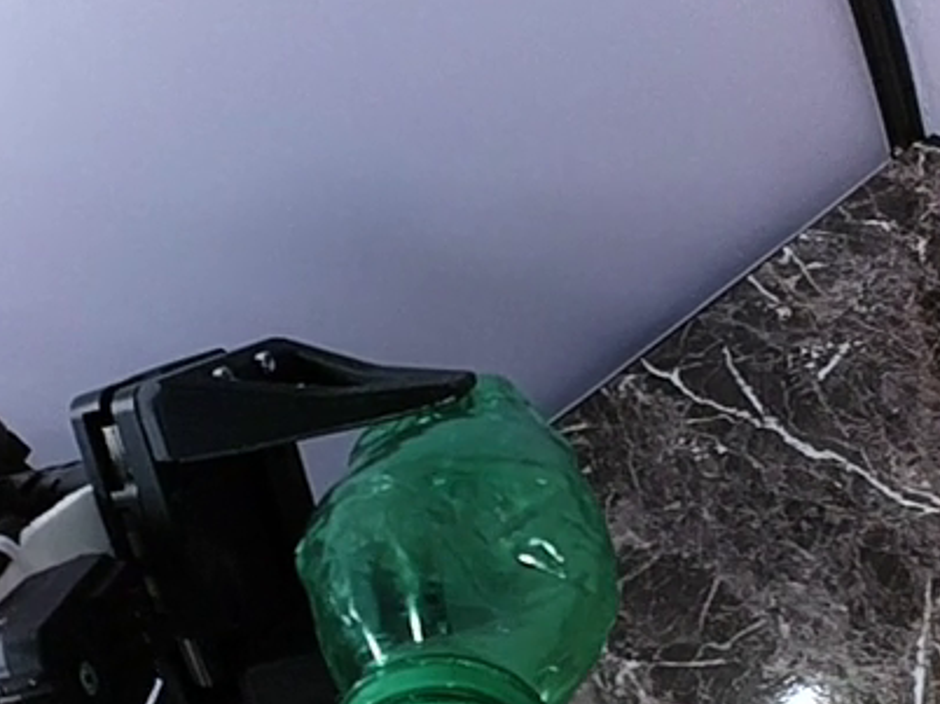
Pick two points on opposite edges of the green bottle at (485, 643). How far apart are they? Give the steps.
Physical span ~ 5.1 cm
Opposite edges: (325, 658), (607, 633)
Span in the image = sqrt((607 - 325)**2 + (658 - 633)**2) = 283 px
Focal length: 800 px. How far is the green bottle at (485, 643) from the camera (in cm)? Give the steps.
Depth = focal length * physical span / span in the image = 800 * 5.1 / 283 = 14.4 cm
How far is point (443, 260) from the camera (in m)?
0.595
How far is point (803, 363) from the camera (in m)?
0.554
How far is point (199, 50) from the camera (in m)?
0.461
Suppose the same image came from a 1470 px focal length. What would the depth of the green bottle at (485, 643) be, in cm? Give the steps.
Depth = focal length * physical span / span in the image = 1470 * 5.1 / 283 = 26.5 cm
